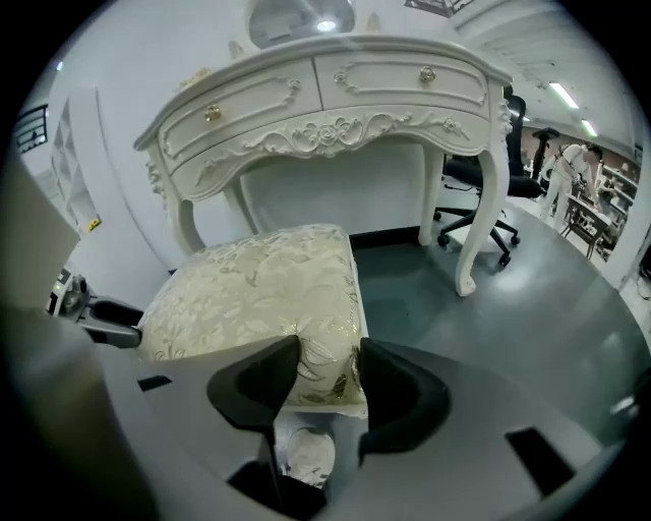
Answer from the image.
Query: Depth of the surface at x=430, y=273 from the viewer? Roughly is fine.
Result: 0.67 m
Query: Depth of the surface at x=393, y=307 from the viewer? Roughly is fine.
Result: 0.59 m
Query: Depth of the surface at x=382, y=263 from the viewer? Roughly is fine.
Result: 0.78 m
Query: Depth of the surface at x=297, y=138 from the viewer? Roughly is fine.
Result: 0.24 m
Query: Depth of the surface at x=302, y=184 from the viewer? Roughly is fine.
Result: 0.68 m
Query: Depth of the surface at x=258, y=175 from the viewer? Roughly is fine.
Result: 0.64 m
